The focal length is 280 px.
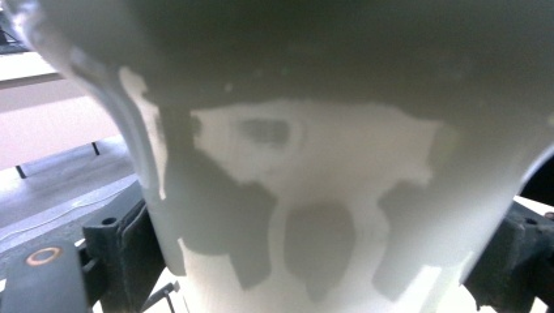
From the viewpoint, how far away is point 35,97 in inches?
46.99

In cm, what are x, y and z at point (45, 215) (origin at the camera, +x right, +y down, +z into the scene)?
(-116.3, 29.7, 140.9)

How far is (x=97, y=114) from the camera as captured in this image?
138.4 centimetres

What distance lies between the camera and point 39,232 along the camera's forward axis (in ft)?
4.299

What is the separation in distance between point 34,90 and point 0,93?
10.3cm

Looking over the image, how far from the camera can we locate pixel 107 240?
6.2 cm

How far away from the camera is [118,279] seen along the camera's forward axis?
0.211ft

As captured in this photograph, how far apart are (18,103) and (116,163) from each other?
72.6 cm

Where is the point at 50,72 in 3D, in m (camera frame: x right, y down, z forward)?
(-0.959, -0.357, 1.188)

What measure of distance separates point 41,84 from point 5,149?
1.027 ft

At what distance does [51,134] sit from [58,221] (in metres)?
0.428

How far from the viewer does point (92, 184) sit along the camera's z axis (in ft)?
5.380

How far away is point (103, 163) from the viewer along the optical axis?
1842 millimetres

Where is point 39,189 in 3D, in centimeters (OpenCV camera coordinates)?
(-135.6, 18.9, 160.6)

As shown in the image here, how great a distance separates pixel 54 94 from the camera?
4.041 ft

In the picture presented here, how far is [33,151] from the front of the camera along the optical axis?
4.140 ft
